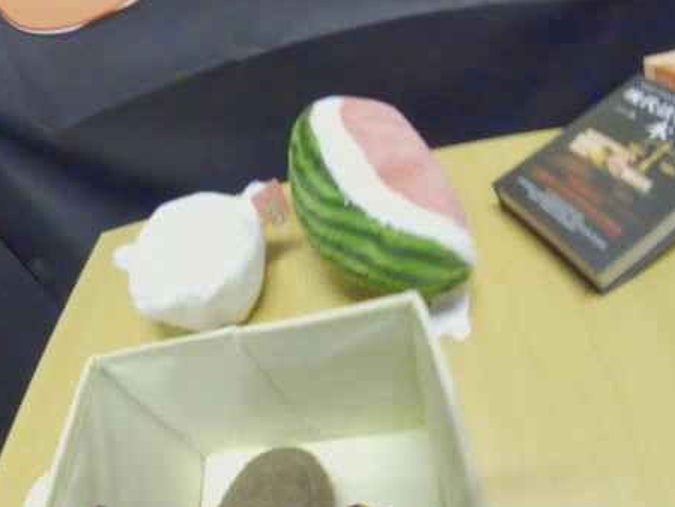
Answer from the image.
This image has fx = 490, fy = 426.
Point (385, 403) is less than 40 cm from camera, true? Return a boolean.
true
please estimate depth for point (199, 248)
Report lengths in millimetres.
428 mm
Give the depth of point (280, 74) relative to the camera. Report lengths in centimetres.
66.0 cm
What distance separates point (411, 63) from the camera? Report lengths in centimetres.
66.2 cm
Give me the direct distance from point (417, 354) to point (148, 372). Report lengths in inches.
6.2 in
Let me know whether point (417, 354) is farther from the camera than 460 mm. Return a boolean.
false
